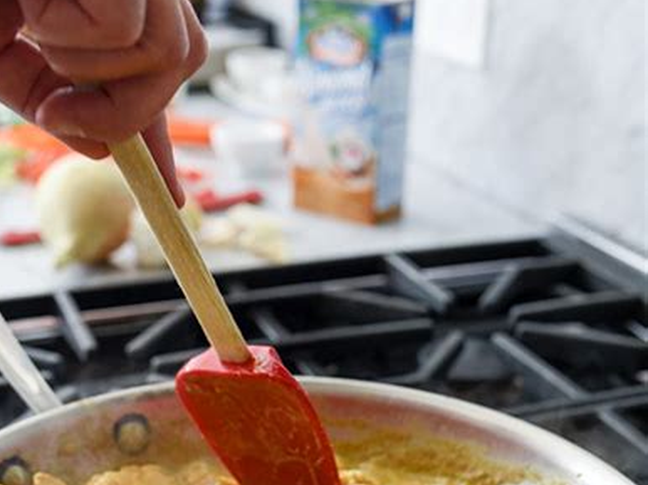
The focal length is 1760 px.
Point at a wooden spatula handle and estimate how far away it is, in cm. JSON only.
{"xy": [180, 249], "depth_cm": 80.8}
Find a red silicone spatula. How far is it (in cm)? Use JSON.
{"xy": [235, 371], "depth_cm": 82.5}
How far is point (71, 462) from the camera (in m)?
0.883
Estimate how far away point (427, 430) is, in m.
0.897
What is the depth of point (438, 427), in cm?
89.3
